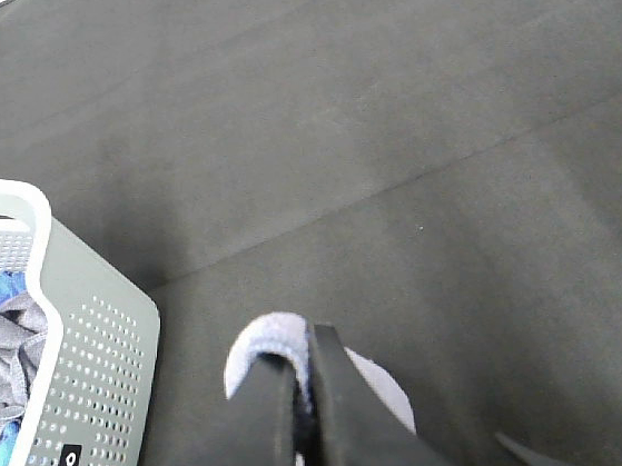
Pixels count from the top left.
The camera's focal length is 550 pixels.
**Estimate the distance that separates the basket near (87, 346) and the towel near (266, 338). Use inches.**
That's roughly 13.1 in.

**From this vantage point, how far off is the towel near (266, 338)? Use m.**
The camera is 0.104 m from the towel near (266, 338).

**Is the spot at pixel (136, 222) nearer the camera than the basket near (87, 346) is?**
no

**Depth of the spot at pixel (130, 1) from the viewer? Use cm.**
77.1 cm.

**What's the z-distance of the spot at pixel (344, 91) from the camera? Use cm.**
59.8 cm.

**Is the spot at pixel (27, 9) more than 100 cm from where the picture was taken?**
no

